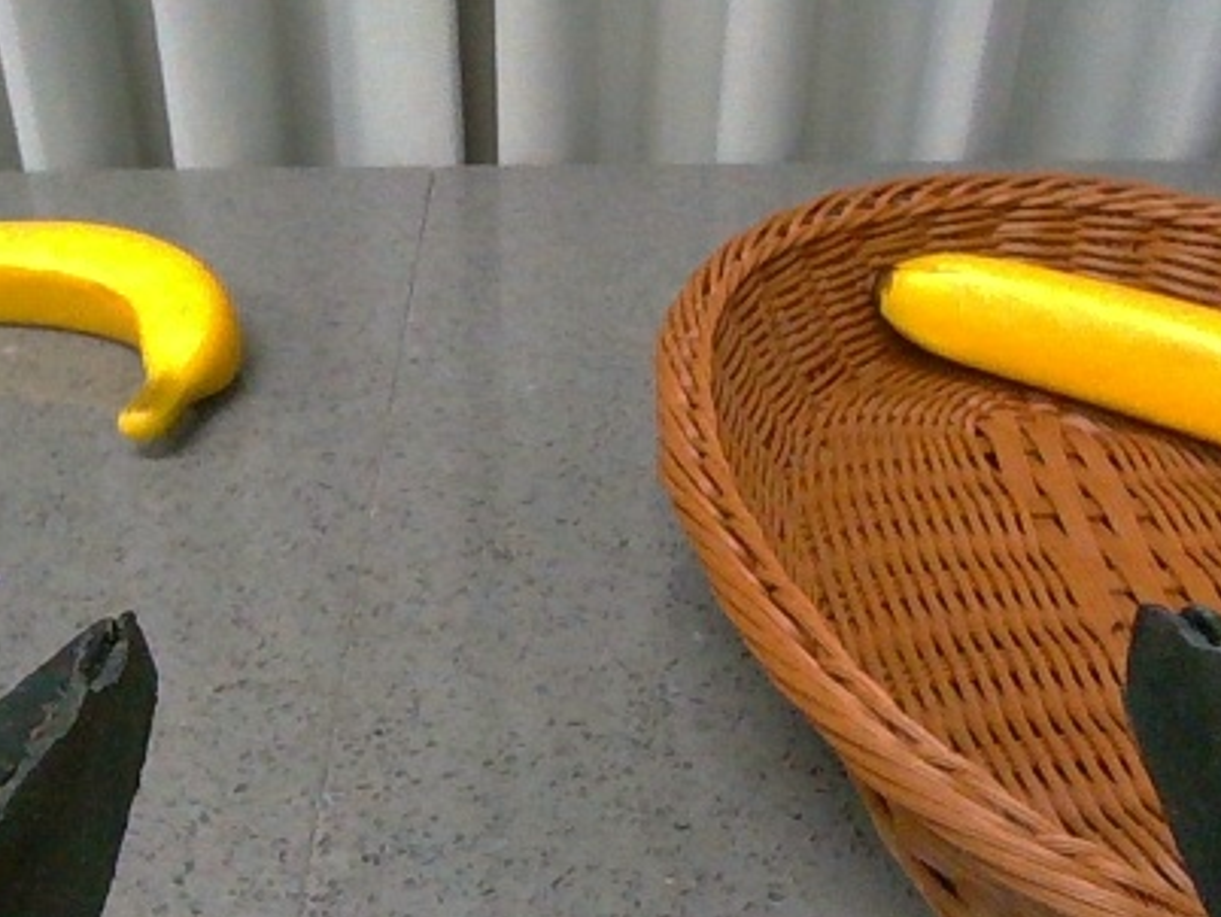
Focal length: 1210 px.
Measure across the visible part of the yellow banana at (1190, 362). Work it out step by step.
Real span ≈ 3.8 cm
Opposite edges: (1169, 426), (1209, 308)
Span in pixels = √((1209 - 1169)² + (426 - 308)²) = 125 px
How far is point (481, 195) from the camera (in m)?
0.602
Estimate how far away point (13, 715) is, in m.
0.085
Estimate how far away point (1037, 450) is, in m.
0.375
